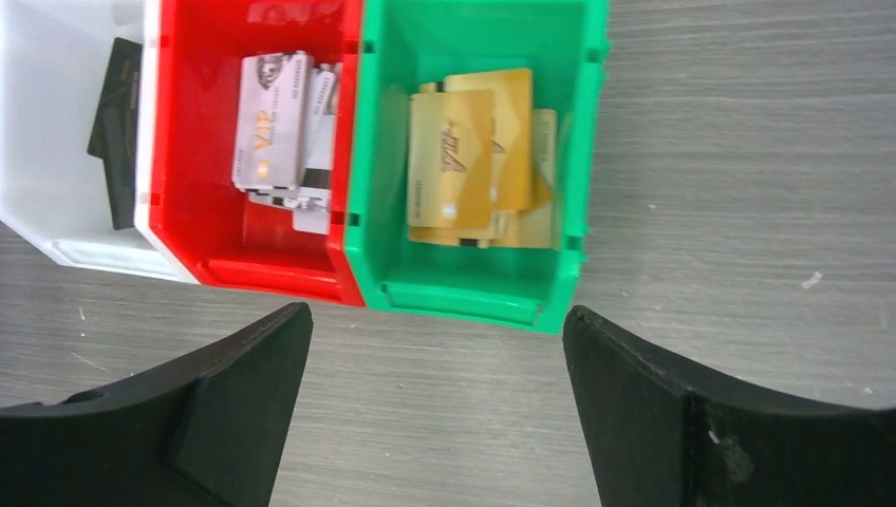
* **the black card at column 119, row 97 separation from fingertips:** 31.0 cm
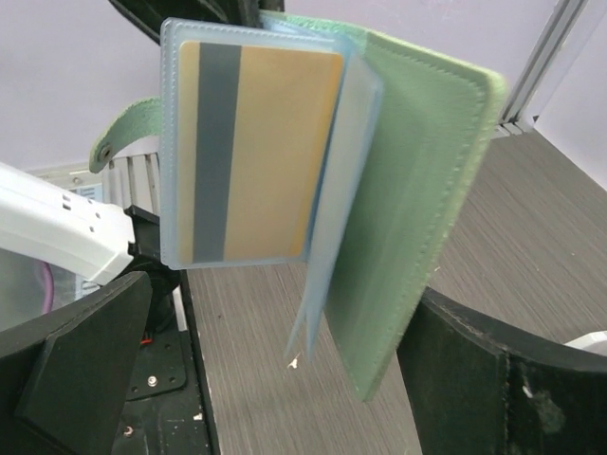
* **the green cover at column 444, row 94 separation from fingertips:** 8.7 cm
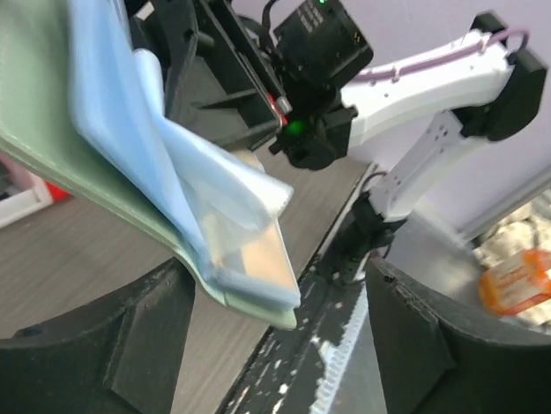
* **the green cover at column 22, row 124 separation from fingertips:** 9.6 cm
